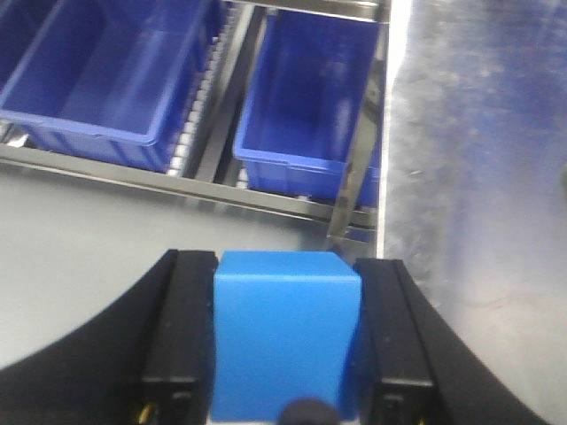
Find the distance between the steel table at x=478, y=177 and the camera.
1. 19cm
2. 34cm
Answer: 2
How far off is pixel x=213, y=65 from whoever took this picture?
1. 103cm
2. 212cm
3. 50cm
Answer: 1
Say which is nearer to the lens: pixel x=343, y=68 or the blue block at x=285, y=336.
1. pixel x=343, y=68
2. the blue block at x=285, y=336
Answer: 2
